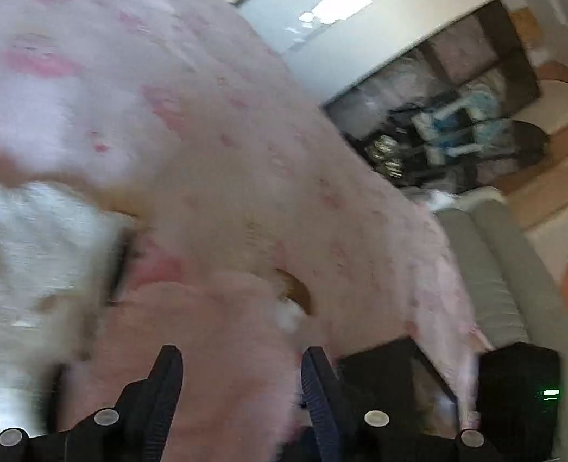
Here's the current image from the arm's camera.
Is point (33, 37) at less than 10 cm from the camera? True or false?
False.
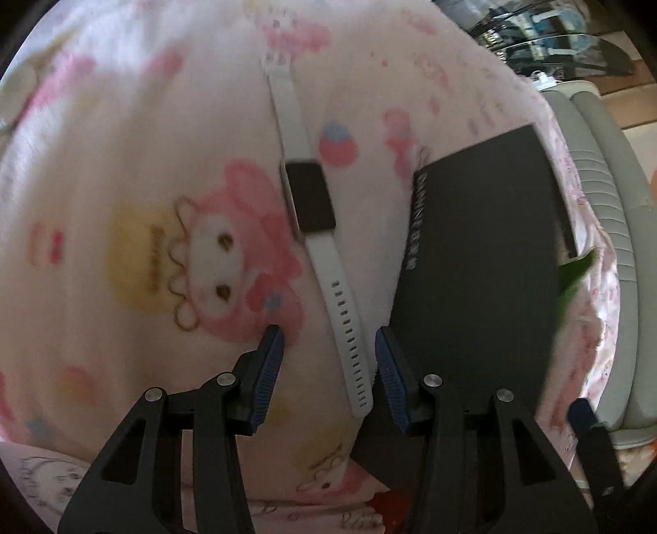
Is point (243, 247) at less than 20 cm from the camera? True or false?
True.
